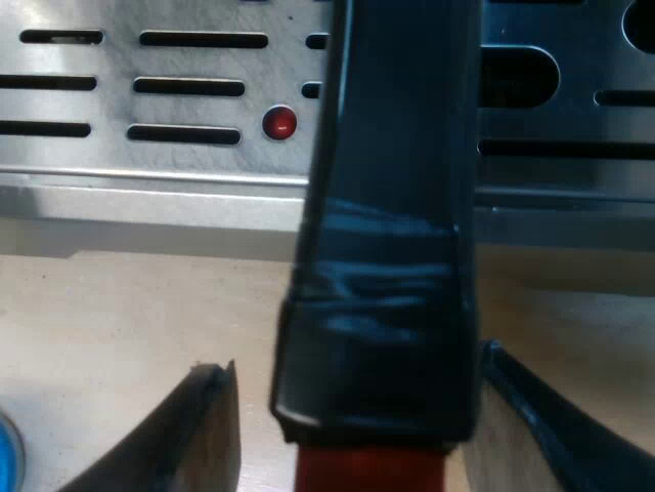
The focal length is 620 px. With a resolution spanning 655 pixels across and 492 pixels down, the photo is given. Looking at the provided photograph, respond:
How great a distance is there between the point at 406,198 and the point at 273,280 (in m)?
0.171

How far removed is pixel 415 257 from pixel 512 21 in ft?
0.461

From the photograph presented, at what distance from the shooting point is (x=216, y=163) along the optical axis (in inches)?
7.72

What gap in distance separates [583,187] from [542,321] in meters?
0.068

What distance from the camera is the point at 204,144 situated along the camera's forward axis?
0.651ft

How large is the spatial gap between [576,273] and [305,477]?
0.152 m

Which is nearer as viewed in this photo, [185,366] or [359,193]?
[359,193]

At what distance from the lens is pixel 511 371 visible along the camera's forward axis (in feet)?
0.335

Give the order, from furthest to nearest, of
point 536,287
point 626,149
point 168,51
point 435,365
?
point 536,287 → point 168,51 → point 626,149 → point 435,365

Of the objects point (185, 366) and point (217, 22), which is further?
point (185, 366)

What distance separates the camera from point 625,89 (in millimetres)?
185

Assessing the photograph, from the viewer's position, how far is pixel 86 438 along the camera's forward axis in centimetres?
24.6

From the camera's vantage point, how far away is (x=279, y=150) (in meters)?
0.195

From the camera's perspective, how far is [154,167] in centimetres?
19.8

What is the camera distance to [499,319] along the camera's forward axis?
0.235 meters

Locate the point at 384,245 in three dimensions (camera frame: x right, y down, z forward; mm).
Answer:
(6, -2, 79)

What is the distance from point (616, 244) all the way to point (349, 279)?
13.2 centimetres

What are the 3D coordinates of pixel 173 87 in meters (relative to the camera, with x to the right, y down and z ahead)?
(-0.052, -0.054, 0.202)

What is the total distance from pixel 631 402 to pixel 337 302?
0.187 meters

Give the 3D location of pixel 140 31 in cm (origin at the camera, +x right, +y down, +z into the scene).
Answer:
(-6.4, -7.3, 20.5)

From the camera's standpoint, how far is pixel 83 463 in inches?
9.66

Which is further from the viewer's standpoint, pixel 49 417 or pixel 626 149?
pixel 49 417

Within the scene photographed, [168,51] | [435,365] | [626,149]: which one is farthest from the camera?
[168,51]
